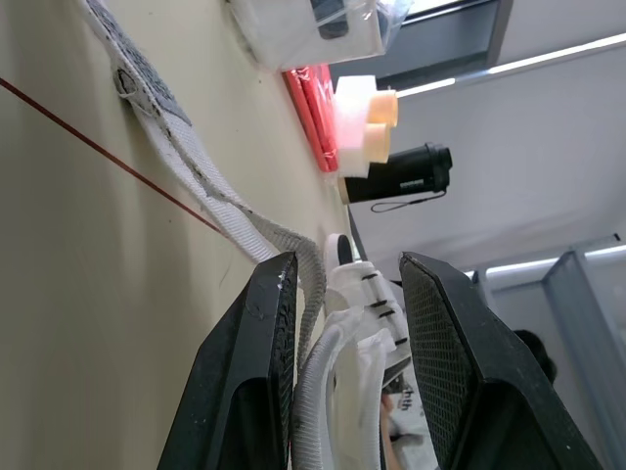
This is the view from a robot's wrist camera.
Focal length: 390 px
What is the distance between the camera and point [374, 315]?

362 millimeters

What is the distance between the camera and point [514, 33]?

867 millimeters

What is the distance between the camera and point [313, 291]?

114 millimeters

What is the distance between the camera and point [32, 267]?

78 millimeters

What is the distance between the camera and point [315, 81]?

403 millimeters

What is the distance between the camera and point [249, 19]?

242 millimeters

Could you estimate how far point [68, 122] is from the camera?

96 millimeters

